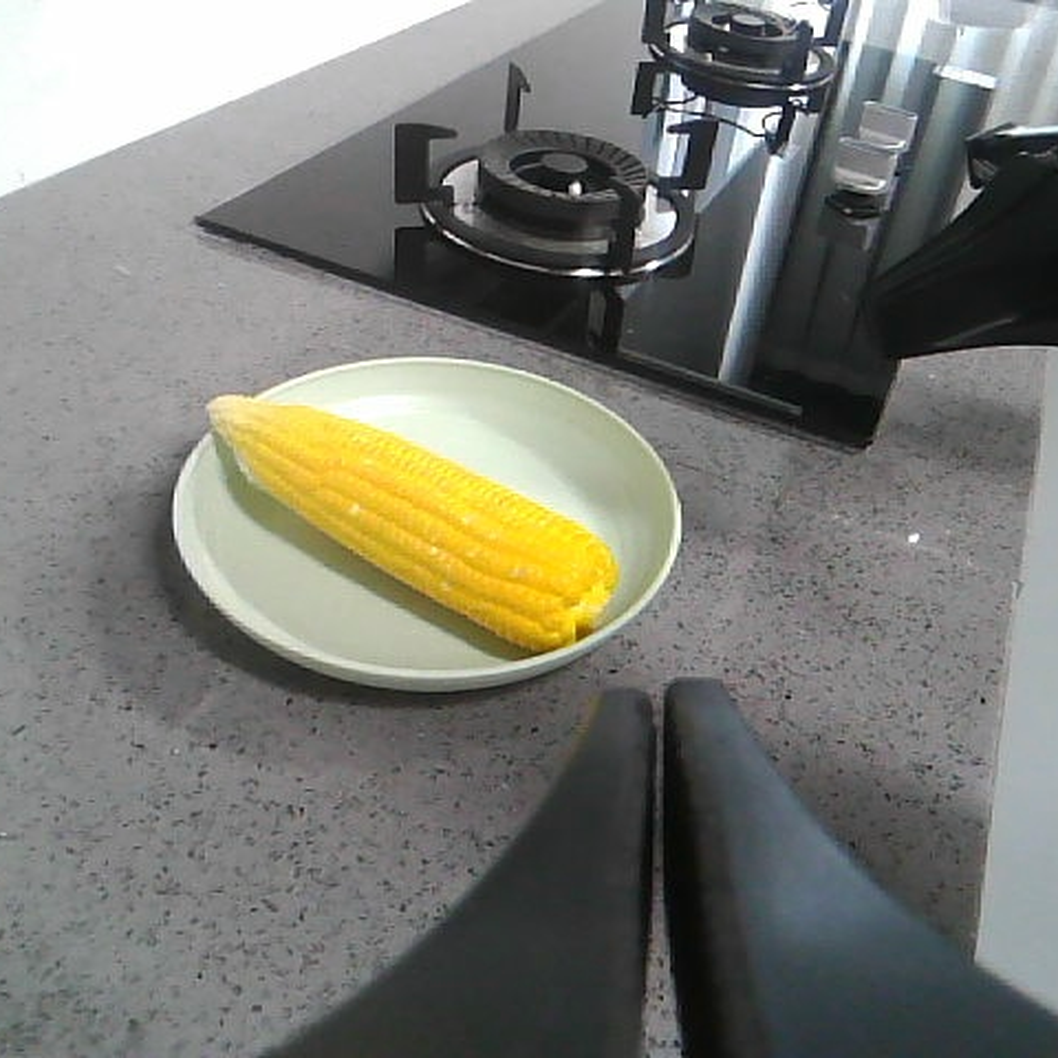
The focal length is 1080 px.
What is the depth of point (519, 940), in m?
0.070
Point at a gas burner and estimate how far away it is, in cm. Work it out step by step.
Position in the image: (560, 203)
Endpoints: (439, 181), (693, 227)
Size in the image = sqrt((693 - 439)^2 + (227 - 181)^2) = 258 px
Real size ≈ 15.2 cm
Distance from the camera = focal length * real size / size in the image = 1080 * 15.2 / 258 = 63.6 cm
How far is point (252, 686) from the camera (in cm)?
35.8
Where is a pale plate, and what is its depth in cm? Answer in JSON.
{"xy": [283, 583], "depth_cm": 38.9}
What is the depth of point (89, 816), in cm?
31.4
